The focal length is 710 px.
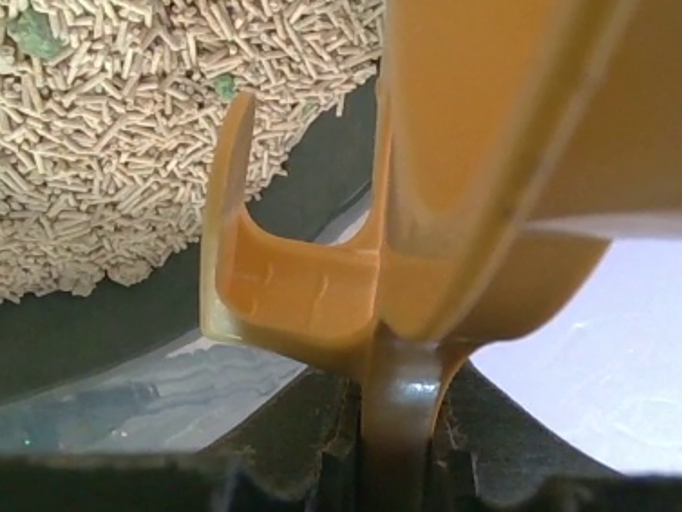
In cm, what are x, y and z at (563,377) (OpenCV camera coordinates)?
(17.6, 9.6, 54.7)

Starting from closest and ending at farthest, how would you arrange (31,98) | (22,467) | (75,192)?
(22,467) < (31,98) < (75,192)

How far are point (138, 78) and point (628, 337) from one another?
472 millimetres

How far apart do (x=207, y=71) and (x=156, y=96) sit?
11 mm

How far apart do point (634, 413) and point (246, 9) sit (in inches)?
18.89

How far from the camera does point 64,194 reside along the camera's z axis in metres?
0.16

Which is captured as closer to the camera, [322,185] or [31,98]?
[31,98]

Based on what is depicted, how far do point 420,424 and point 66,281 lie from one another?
0.432ft

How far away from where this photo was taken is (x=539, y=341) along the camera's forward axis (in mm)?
557

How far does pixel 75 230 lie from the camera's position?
0.557 feet

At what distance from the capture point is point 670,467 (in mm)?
509

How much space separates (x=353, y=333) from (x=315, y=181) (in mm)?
94

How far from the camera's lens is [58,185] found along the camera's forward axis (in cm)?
15.5

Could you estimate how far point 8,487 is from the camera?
0.116ft

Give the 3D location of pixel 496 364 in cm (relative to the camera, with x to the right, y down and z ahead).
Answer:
(12.8, 8.9, 57.4)

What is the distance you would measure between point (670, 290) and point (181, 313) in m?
0.42

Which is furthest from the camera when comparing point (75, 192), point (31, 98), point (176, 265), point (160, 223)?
point (176, 265)

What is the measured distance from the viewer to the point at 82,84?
136 millimetres

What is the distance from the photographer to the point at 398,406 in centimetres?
9.2

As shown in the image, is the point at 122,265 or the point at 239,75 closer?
the point at 239,75

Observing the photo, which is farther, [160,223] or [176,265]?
[176,265]

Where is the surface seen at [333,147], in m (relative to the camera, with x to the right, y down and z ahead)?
(-0.002, -0.028, 0.180)

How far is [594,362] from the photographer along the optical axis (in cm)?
53.6
